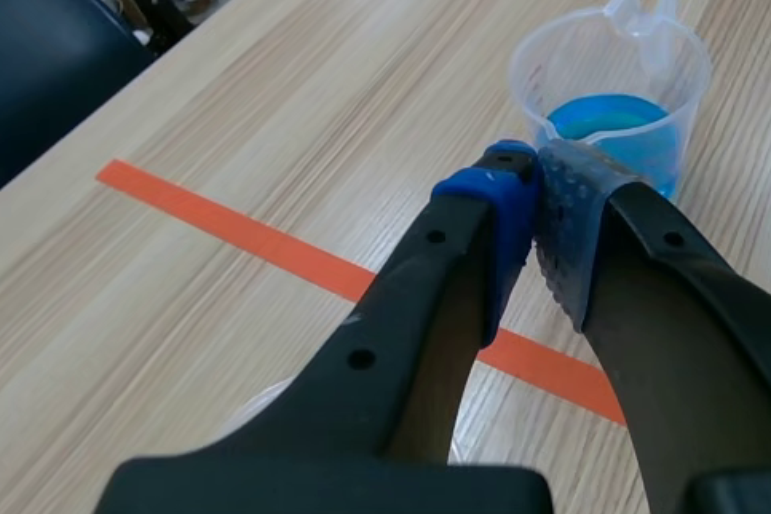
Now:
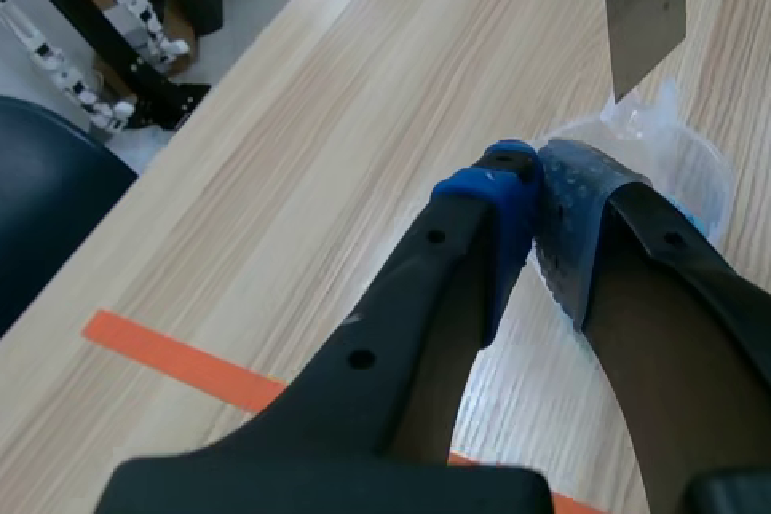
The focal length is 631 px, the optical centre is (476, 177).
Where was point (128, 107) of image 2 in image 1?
[144, 36]
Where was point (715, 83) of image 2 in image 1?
[712, 27]
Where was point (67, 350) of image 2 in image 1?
[81, 188]
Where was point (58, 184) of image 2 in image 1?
[83, 58]
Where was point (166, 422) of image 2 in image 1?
[168, 252]
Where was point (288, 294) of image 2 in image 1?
[293, 160]
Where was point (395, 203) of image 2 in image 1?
[402, 96]
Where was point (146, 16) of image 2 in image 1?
out of view
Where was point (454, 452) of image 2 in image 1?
hidden
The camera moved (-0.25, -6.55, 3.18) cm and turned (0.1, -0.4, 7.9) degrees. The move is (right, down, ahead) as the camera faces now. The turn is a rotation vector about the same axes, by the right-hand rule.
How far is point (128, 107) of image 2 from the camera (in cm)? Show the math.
In image 1: (144, 36)
Lens distortion: small
Corrected for the turn = (144, 36) rotated by (-0.1, 0.4, -7.9) degrees = (134, 84)
Shift in y = 84 - 107 = -23 px
Pixels from centre = 84 - 177 = -93 px
Depth = (focal length · move down - pixels from centre · move ahead) / shift = (631 · (-6.55) - (-93) · 3.18) / (-23) = (-4133.05 - (-295.74)) / (-23) = -3837.31 / (-23) = 166.8 cm
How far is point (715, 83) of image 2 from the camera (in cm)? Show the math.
In image 1: (712, 27)
Lens distortion: small
Corrected for the turn = (712, 27) rotated by (-0.1, 0.4, -7.9) degrees = (694, -4)
Shift in y = -4 - 83 = -87 px
Pixels from centre = -4 - 177 = -181 px
Depth = (focal length · move down - pixels from centre · move ahead) / shift = (631 · (-6.55) - (-181) · 3.18) / (-87) = (-4133.05 - (-575.58)) / (-87) = -3557.47 / (-87) = 40.9 cm
